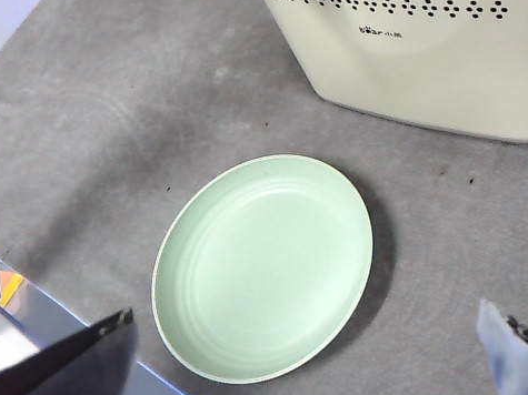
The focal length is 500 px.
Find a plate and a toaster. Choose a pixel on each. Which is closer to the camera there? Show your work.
Plate: pixel (265, 257), depth ≈ 43.3 cm
Toaster: pixel (499, 50), depth ≈ 30.1 cm
Comparison: 30.1 < 43.3
Closer: toaster
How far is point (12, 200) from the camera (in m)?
0.60
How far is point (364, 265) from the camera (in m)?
0.37
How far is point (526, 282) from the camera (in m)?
0.35
